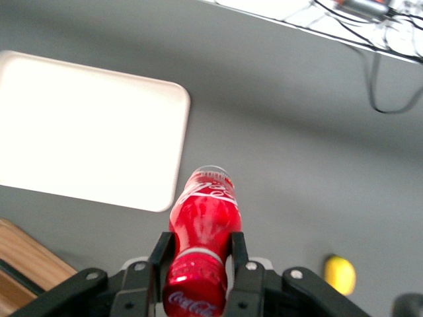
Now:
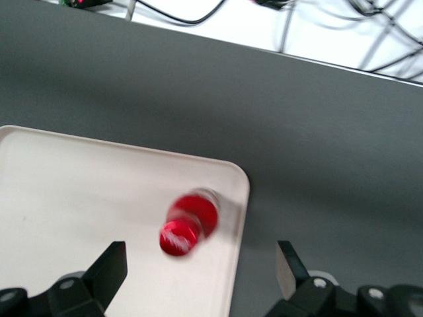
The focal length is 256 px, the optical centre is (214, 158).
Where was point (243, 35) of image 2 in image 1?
out of view
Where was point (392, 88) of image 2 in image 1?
[285, 31]
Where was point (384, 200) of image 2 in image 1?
[273, 111]
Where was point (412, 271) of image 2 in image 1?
[286, 158]
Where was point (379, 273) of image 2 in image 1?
[266, 159]
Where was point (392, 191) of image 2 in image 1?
[278, 105]
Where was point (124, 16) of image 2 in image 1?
out of view
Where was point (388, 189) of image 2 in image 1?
[276, 104]
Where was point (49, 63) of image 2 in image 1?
out of view
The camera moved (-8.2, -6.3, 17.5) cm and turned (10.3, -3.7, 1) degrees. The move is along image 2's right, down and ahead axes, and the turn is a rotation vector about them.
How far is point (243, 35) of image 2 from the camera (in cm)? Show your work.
Match in image 1: out of view, so can't triangulate
Depth ≈ 38.9 cm
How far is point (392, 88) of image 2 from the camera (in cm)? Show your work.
Match in image 1: (285, 31)
Lens distortion: small
Without the rotation = (285, 31) rotated by (-10.3, 3.7, -1) degrees = (296, 81)
Parallax in x = 296 − 392 = -96 px
Pixels from centre = 296 − 214 = 82 px
Depth = (focal length × move right − pixels from centre × move ahead) ÷ parallax = (256 × (-8.2) − 82 × 17.5) ÷ (-96) = (-2099.2 − 1435) ÷ (-96) = -3534.2 ÷ (-96) = 36.8 cm
